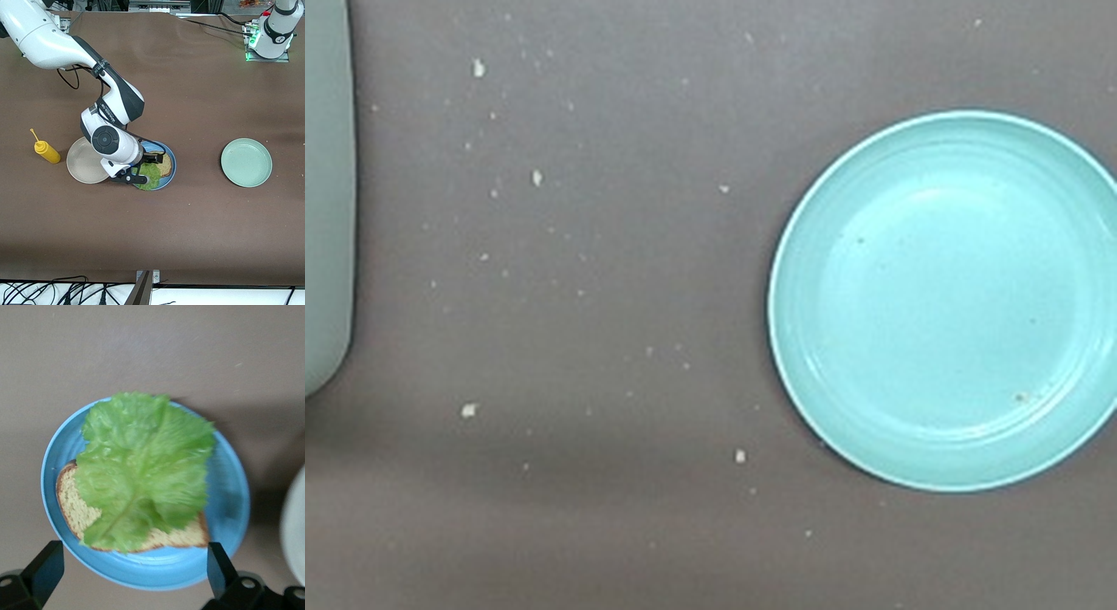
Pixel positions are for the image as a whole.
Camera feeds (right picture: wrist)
Q1. Tell me how far into the scene point (638, 487) sits, measured from the camera. In inches, please. Answer in JSON.
A1. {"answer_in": 23.7}

Q2. In this picture, how far from the camera is point (771, 72) (inches)? Answer in JSON.
A2. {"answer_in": 22.9}

Q3. Give me the range from the camera to point (1090, 329). In inches, please. Answer in JSON.
A3. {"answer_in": 23.7}

Q4. From where this photo was taken, how far away is point (422, 182) (inches)? Answer in JSON.
A4. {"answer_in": 22.6}

Q5. what is distance of point (667, 343) to the camera
In inches, please. Answer in JSON.
A5. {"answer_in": 23.4}

